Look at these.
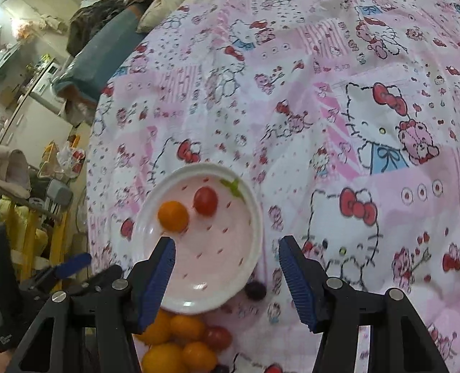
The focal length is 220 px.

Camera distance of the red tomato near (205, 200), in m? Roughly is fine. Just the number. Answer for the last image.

0.28

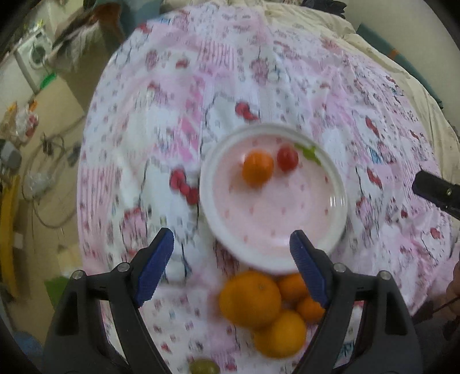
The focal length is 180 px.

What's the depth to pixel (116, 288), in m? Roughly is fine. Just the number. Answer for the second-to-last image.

0.07

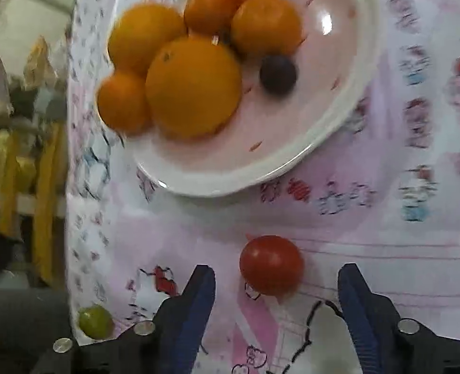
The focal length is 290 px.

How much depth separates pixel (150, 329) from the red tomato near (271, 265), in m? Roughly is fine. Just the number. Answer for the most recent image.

0.06

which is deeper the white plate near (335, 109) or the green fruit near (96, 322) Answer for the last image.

green fruit

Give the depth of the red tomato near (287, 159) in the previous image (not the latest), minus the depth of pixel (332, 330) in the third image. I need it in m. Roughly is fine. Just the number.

0.10

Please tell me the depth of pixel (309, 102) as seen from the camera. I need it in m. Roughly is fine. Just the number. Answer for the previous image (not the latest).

0.30

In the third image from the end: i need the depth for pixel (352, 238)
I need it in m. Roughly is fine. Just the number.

0.19

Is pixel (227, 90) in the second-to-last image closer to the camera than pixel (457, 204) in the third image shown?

no

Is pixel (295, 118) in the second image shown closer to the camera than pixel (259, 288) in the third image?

no

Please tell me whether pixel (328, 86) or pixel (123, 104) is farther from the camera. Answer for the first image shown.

pixel (123, 104)

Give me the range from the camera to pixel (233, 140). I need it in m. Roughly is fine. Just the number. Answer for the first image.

0.31

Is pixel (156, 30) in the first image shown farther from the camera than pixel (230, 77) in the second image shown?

yes

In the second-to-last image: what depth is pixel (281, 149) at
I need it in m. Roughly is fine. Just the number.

0.23

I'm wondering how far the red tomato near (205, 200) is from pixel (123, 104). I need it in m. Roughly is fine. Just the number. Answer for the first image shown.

0.32

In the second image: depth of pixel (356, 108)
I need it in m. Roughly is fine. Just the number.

0.32

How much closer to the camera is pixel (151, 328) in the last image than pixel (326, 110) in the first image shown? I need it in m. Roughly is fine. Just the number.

0.18

